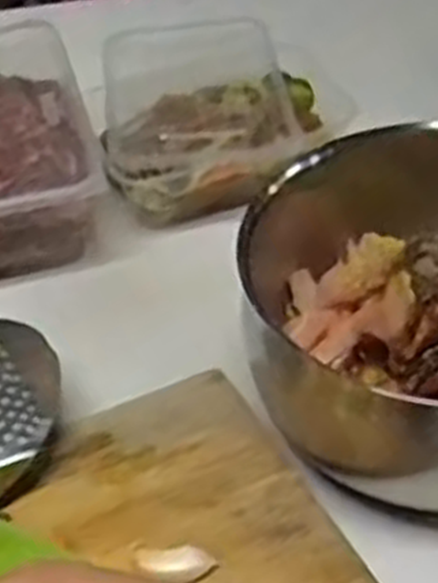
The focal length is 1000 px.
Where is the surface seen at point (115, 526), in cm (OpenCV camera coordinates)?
(-4.6, 10.6, 46.0)

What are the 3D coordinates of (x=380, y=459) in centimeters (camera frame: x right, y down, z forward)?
(7.2, 7.6, 44.6)

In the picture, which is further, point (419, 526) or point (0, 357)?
point (0, 357)

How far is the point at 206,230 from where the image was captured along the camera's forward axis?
0.62 metres

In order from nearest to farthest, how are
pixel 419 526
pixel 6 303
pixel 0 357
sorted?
pixel 419 526 → pixel 0 357 → pixel 6 303

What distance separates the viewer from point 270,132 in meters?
0.63

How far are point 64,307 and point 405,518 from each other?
9.70 inches

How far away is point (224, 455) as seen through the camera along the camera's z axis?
487 millimetres

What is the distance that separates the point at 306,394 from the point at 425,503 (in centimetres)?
7.4

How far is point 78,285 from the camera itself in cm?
61.1

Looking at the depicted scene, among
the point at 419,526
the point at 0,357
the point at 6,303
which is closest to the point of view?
the point at 419,526

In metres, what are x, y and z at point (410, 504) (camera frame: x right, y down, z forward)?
(0.087, 0.098, 0.452)

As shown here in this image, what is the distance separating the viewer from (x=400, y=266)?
0.48 metres

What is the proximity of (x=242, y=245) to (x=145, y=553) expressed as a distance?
147 millimetres

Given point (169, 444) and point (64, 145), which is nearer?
point (169, 444)

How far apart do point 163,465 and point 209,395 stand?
50 millimetres

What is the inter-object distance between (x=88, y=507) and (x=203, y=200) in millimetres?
226

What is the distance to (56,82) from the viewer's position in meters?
0.66

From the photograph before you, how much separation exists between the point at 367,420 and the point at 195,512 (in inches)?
3.57

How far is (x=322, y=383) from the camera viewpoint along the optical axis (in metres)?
0.45

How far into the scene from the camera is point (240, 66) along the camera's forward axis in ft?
2.32

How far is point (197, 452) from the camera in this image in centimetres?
49.0
